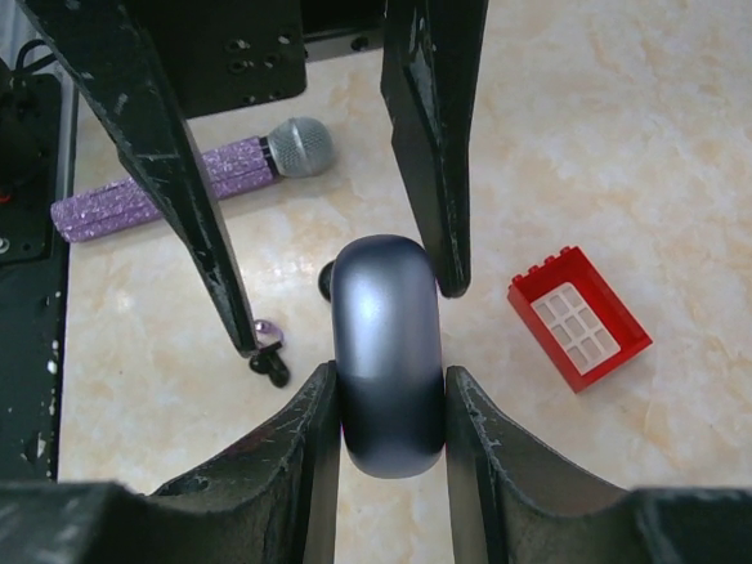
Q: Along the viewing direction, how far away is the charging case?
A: approximately 13 centimeters
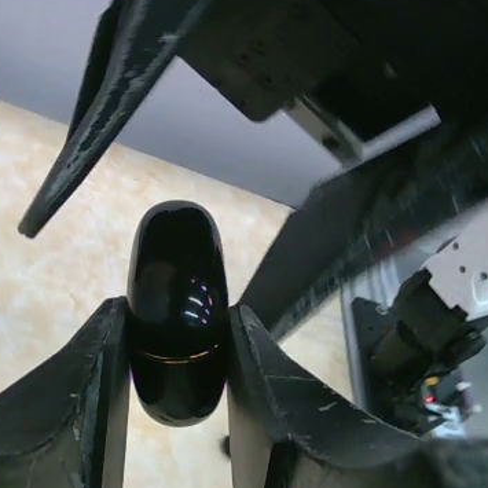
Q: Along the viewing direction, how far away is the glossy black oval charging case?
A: approximately 13 centimeters
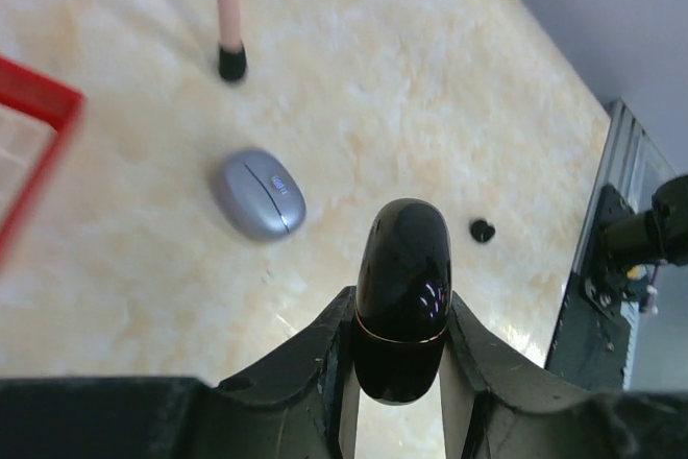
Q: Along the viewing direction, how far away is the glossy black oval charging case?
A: approximately 11 centimeters
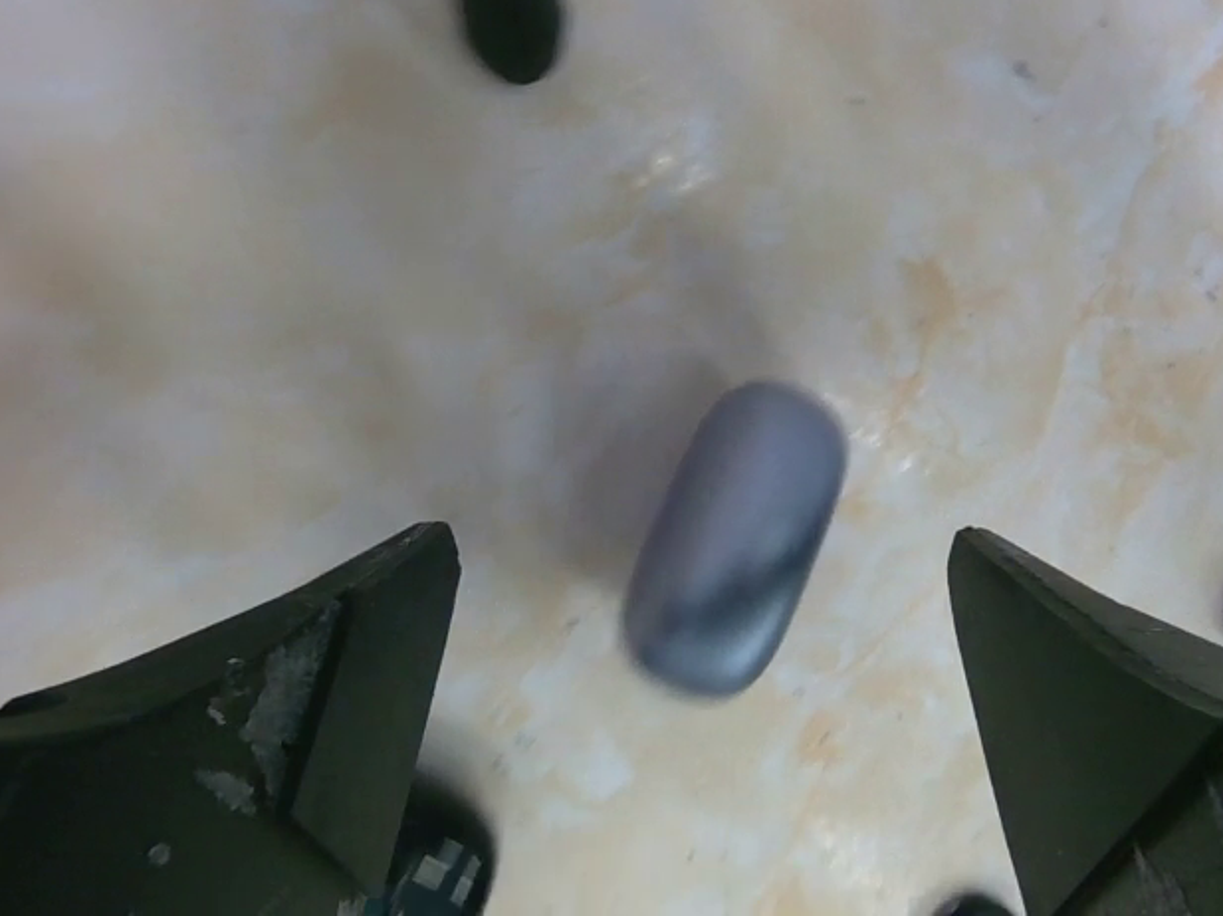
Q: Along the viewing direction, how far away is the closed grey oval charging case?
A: approximately 16 centimeters
